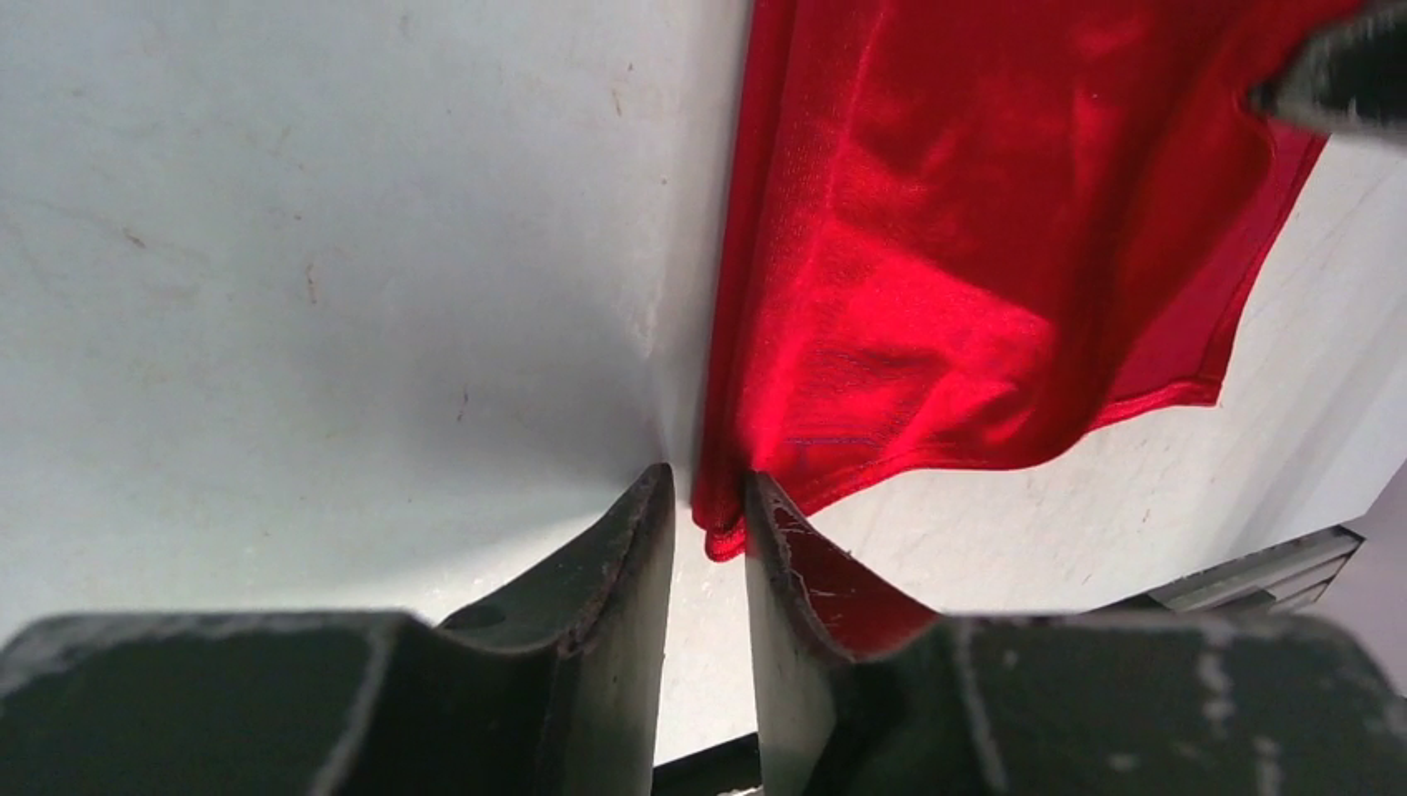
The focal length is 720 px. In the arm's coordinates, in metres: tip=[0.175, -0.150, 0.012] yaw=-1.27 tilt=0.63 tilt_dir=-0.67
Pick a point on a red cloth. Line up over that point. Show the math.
Red cloth: at (1017, 183)
Spot straight below the gripper: (686, 472)
Error right in the image: about 0.089 m
Error up in the image: about 0.050 m
Image right, in the arm's axes = (cos(yaw), sin(yaw)) = (cos(-1.27), sin(-1.27)) = (0.296, -0.955)
Image up, in the arm's axes = (-sin(yaw), cos(yaw)) = (0.955, 0.296)
Move = error right * image right + error up * image up = 0.089 * (0.296, -0.955) + 0.050 * (0.955, 0.296) = (0.074, -0.070) m
New position = tip + move = (0.175, -0.150) + (0.074, -0.070) = (0.249, -0.220) m
Length of the move = sqrt(0.074^2 + (-0.070)^2) = 0.102 m
Lined up before moving (within 0.02 m)? 0.102 >= 0.02, so no
